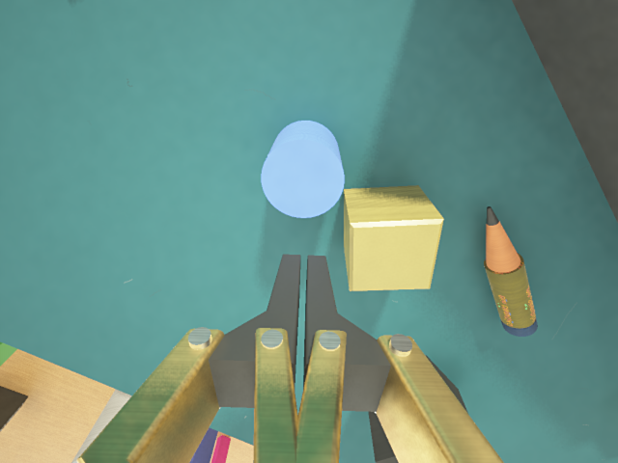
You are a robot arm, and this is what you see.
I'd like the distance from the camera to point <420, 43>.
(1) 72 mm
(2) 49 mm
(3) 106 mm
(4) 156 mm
3
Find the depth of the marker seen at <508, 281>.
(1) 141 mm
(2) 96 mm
1
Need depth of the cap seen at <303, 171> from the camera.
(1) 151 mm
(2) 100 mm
2
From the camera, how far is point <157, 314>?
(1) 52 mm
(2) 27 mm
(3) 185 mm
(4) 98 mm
3
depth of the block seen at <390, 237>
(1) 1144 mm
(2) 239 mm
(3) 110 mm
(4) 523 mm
3
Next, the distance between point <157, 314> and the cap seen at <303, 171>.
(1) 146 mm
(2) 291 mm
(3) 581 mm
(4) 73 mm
1
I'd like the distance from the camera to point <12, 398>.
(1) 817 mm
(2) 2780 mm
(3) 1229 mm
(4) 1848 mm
4
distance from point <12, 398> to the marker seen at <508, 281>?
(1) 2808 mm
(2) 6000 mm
1
